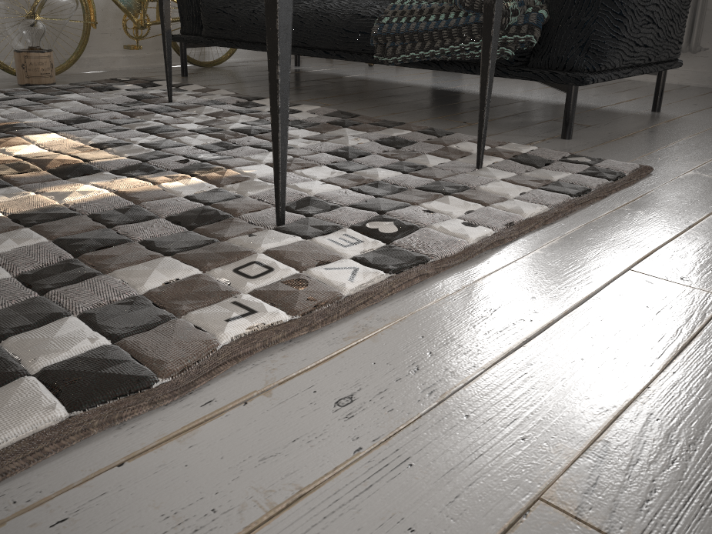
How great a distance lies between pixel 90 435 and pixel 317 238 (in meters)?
0.58

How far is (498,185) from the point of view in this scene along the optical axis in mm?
1590

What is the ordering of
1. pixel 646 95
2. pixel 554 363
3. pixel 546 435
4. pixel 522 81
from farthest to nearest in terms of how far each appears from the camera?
pixel 522 81
pixel 646 95
pixel 554 363
pixel 546 435

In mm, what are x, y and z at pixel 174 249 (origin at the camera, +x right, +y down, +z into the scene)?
(-307, -29, 1144)

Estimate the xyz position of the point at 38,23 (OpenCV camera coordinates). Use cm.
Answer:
(-137, -105, 284)

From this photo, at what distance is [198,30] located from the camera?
3353 mm

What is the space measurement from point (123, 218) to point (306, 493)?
0.81 m

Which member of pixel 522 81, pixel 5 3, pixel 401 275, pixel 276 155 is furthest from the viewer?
pixel 522 81

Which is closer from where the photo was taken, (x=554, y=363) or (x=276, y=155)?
(x=554, y=363)

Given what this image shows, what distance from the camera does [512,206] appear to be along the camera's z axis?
4.72 ft

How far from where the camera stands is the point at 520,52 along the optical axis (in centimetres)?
225

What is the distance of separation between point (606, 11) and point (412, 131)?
69cm

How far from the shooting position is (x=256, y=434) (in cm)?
73

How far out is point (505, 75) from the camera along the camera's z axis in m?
2.25

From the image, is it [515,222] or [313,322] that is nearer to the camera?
[313,322]

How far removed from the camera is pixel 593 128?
2415 mm

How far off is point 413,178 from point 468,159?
0.91 feet

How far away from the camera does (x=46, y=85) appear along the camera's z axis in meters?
3.02

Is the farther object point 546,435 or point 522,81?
point 522,81

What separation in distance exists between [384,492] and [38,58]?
116 inches

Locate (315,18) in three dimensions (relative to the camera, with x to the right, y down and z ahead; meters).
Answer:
(-0.17, -1.03, 2.76)

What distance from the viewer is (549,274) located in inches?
45.2

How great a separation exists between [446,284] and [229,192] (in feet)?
1.97
